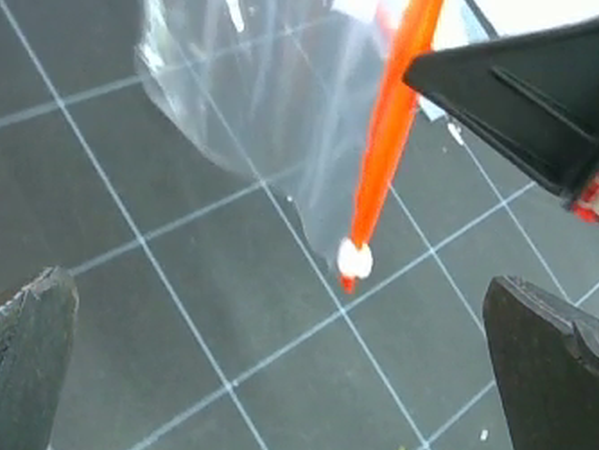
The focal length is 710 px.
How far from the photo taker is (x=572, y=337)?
10.7 cm

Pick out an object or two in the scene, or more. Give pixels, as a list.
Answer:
- small white slider (354, 255)

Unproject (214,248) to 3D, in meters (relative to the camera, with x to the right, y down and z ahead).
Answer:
(-0.057, 0.015, 0.476)

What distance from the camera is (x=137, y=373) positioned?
42.0cm

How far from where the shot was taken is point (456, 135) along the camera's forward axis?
0.629 meters

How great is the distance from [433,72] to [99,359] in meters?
0.259

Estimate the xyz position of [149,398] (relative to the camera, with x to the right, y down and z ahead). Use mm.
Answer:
(-89, 103, 418)

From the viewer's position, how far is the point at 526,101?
26.2 cm

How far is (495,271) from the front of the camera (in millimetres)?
586

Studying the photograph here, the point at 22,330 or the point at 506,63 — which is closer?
the point at 22,330

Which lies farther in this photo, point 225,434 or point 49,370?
point 225,434

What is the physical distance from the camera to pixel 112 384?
1.351ft

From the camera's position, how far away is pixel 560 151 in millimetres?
259

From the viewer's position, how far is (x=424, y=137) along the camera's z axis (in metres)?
0.609

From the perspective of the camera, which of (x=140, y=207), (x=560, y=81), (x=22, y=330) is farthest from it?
(x=140, y=207)

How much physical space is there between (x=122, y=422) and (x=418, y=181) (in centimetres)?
30.7

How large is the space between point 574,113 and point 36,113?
13.29 inches

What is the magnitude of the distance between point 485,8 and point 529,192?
0.209 m
